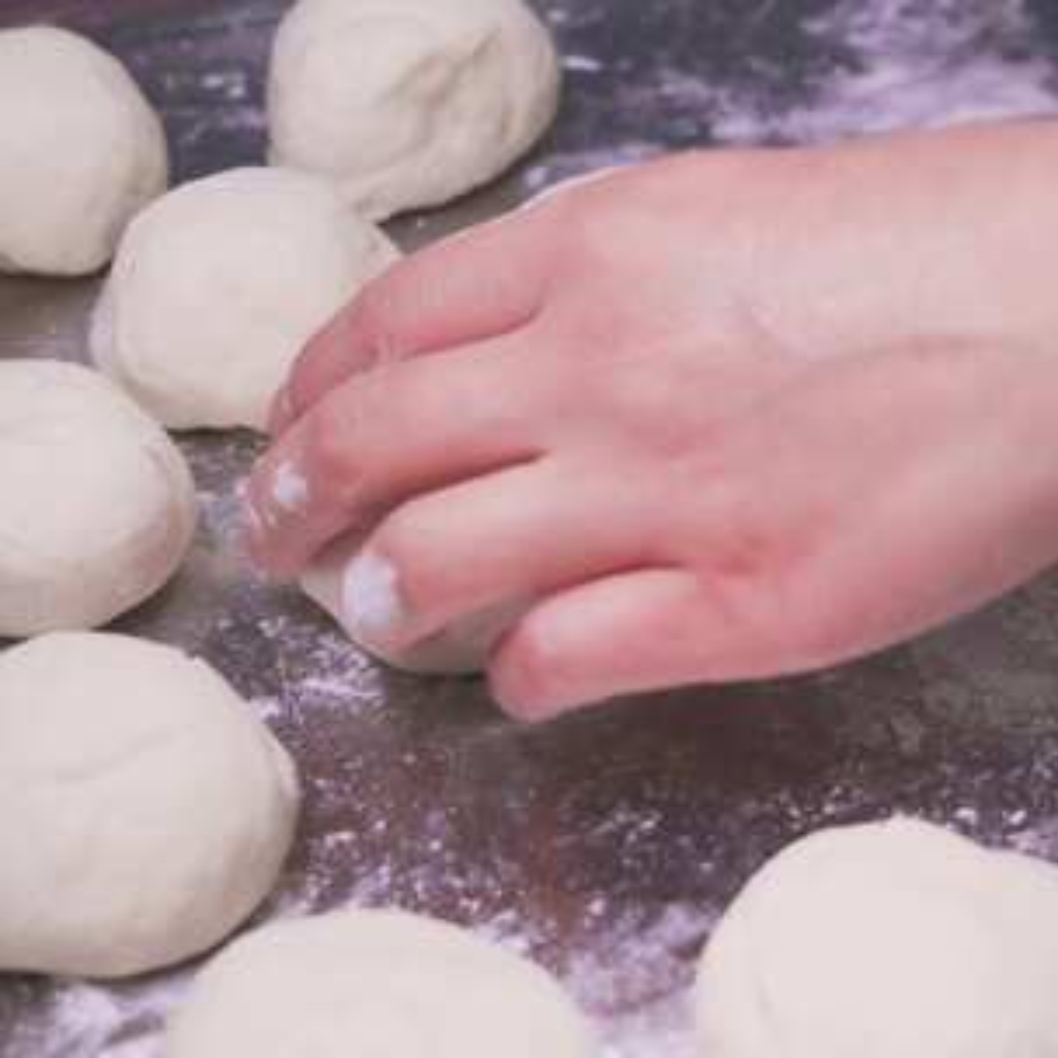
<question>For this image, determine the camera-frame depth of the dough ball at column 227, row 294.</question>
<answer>The depth is 59.7 centimetres.</answer>
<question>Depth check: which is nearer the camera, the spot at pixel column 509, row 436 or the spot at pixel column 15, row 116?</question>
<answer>That would be the spot at pixel column 509, row 436.</answer>
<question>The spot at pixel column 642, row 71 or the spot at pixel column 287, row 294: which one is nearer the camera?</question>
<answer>The spot at pixel column 287, row 294 is closest.</answer>
